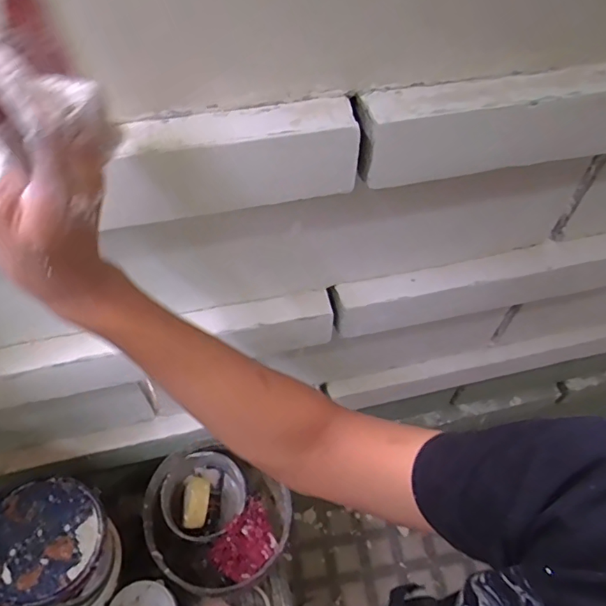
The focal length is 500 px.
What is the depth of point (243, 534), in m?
0.84
